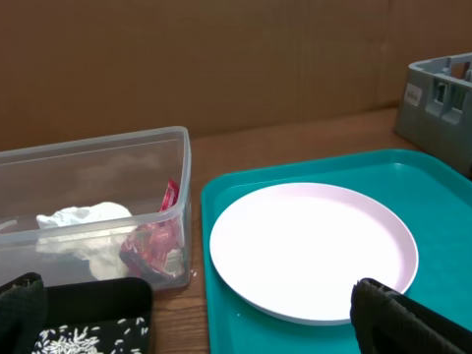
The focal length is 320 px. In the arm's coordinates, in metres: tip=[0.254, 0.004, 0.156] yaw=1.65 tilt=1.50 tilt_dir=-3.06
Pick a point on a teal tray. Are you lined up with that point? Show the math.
Teal tray: pixel (458, 220)
Where the gripper would land if lowered vertically: below the picture
Error right in the picture ≈ 0.247 m
Error up in the picture ≈ 0.194 m
Picture right, in the arm's axes = (cos(yaw), sin(yaw)) = (cos(1.65), sin(1.65)) = (-0.079, 0.997)
Picture up, in the arm's axes = (-sin(yaw), cos(yaw)) = (-0.997, -0.079)
Move = error right × picture right + error up × picture up = 0.247 × (-0.079, 0.997) + 0.194 × (-0.997, -0.079) = (-0.213, 0.231) m
Goal = tip + move = (0.254, 0.004) + (-0.213, 0.231) = (0.041, 0.235) m
Length of the move = √((-0.213)² + 0.231²) = 0.314 m
Lined up (within 0.02 m)? 0.314 ≥ 0.02, so no
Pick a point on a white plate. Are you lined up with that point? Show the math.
White plate: pixel (308, 236)
Where the gripper would land if lowered vertically: below the picture
Error right in the picture ≈ 0.093 m
Error up in the picture ≈ 0.192 m
Picture right, in the arm's axes = (cos(yaw), sin(yaw)) = (cos(1.65), sin(1.65)) = (-0.079, 0.997)
Picture up, in the arm's axes = (-sin(yaw), cos(yaw)) = (-0.997, -0.079)
Move = error right × picture right + error up × picture up = 0.093 × (-0.079, 0.997) + 0.192 × (-0.997, -0.079) = (-0.199, 0.078) m
Goal = tip + move = (0.254, 0.004) + (-0.199, 0.078) = (0.055, 0.082) m
Length of the move = √((-0.199)² + 0.078²) = 0.214 m
Lined up (within 0.02 m)? 0.214 ≥ 0.02, so no
